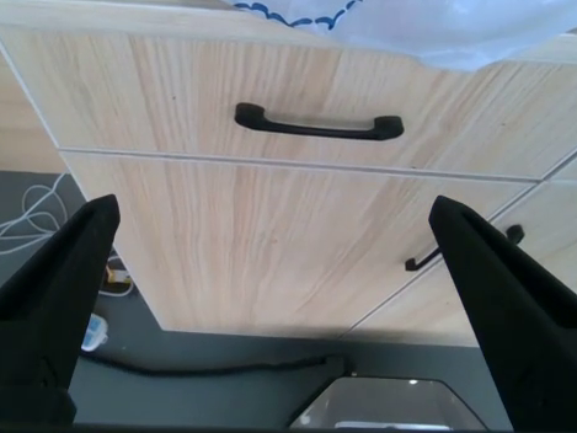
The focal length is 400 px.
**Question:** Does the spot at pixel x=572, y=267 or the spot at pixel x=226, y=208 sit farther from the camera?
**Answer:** The spot at pixel x=572, y=267 is deeper.

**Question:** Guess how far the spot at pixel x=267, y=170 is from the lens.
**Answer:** The depth is 35.3 cm.

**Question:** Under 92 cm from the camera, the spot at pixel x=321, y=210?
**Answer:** Yep.

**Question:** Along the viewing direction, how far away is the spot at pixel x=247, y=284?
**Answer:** The depth is 61.1 cm.

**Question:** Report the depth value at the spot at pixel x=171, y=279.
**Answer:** Its depth is about 58.6 cm.

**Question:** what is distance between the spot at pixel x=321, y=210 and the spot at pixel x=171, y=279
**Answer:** approx 28.3 cm

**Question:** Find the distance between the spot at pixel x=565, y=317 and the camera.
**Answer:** I'd estimate 9.2 cm.

